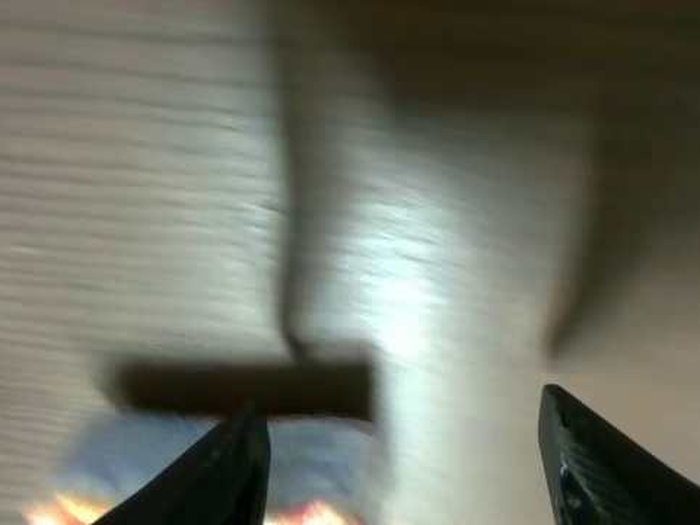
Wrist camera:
How much distance separates the camera from the surface at 499,86 (metres)? Reply in plain English.
By my estimate, the surface at 499,86 is 0.070 metres from the camera.
What's the distance to the surface at 263,60 from the camera position (metres)? Reply in plain English.
By my estimate, the surface at 263,60 is 0.073 metres from the camera.
Of the two, the surface at 575,175 and the surface at 108,387, which one is farther back? Reply in plain English.
Of the surface at 575,175 and the surface at 108,387, the one farther from the camera is the surface at 108,387.
Tell me the distance between the camera and the surface at 148,411. Report lengths in metres. Reply in plain English.
The surface at 148,411 appears at a camera distance of 0.132 metres.
What's the camera's distance to the surface at 257,378 (metres)? Reply in plain English.
The camera sees the surface at 257,378 at a depth of 0.118 metres.
